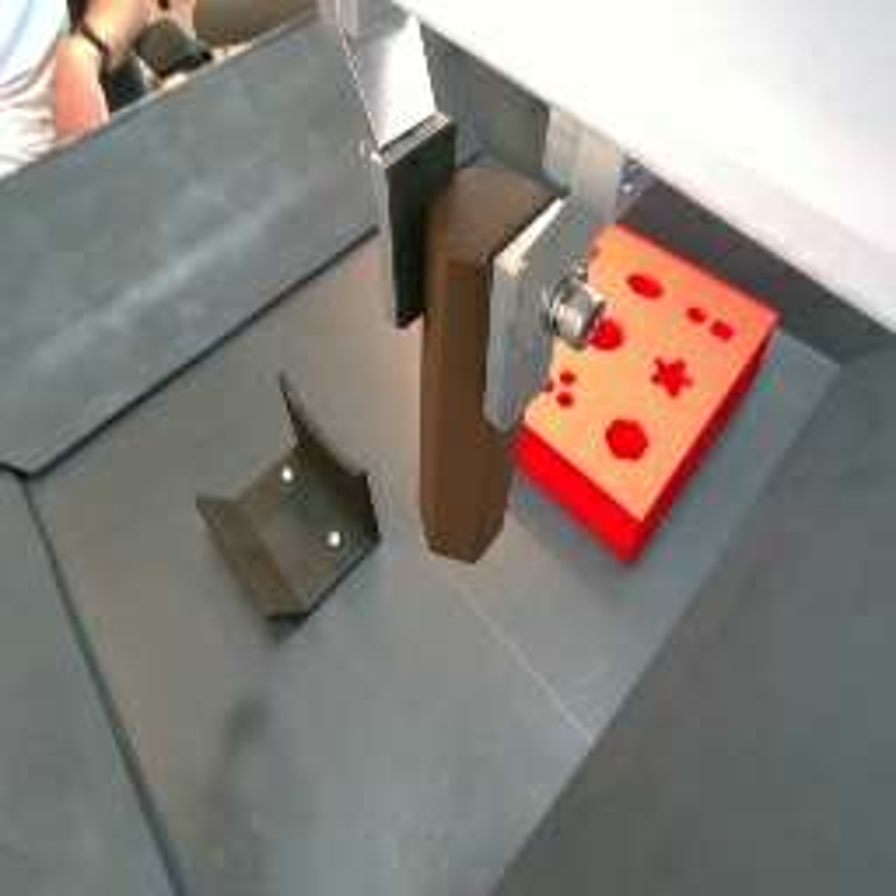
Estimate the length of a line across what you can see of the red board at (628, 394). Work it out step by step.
Actual size: about 23.3 cm
Edge pixels: (568, 507), (695, 270)
Size in pixels = sqrt((695 - 568)^2 + (507 - 270)^2) = 269 px
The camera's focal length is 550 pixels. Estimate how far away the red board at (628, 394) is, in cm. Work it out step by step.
Distance from the camera = focal length * actual size / size in pixels = 550 * 23.3 / 269 = 47.6 cm
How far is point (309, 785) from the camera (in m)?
0.378
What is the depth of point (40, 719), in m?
0.375
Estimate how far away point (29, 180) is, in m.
0.546
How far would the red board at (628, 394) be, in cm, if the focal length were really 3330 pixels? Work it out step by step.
Distance from the camera = focal length * actual size / size in pixels = 3330 * 23.3 / 269 = 288.4 cm
